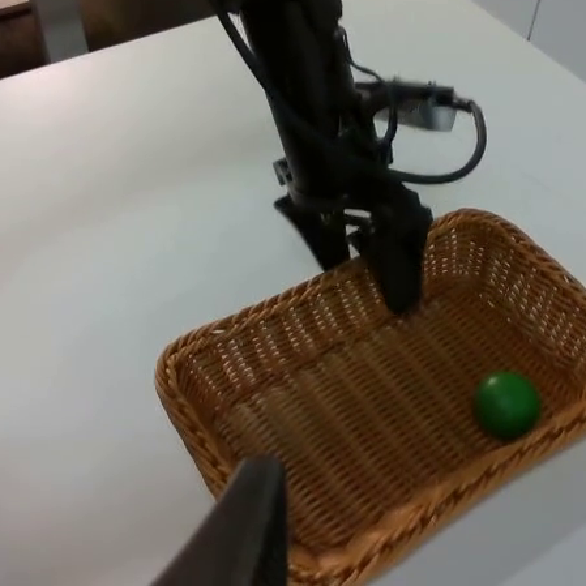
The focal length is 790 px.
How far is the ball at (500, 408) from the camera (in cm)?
53.1
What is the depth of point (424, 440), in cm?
54.5
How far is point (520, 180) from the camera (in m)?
0.751
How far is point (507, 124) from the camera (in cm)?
80.8
